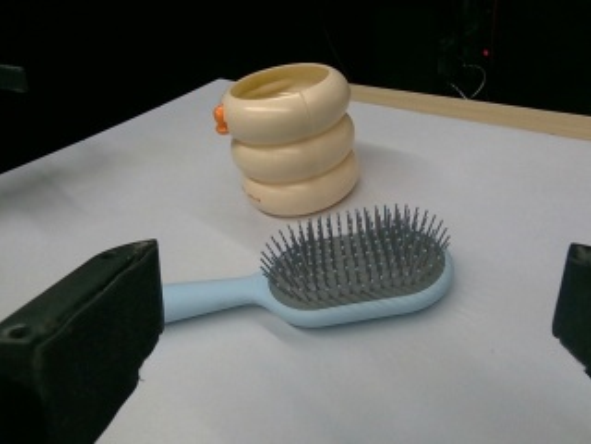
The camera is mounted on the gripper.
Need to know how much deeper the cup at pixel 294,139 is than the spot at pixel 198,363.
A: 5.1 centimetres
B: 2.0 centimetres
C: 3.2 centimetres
A

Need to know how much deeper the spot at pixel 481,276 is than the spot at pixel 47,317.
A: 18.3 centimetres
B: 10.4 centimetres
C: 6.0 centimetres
A

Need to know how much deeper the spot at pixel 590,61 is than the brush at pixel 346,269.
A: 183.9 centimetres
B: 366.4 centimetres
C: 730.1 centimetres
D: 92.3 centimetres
D

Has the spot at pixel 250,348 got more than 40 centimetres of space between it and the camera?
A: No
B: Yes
A

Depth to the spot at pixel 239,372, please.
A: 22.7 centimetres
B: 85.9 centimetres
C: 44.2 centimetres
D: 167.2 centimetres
A

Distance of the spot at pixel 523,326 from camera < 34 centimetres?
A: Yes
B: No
A

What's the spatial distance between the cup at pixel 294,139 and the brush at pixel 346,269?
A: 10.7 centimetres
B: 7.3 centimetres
A

